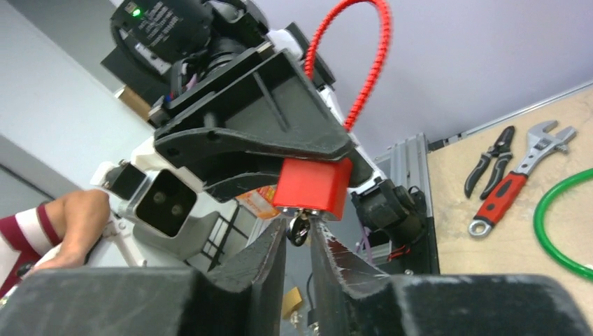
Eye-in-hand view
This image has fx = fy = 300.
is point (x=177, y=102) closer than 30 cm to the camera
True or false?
true
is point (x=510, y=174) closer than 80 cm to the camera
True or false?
true
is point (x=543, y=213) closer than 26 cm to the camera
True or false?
false
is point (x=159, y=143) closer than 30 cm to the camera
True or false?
true
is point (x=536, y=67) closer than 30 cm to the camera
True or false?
false
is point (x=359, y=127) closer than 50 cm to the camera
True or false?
false
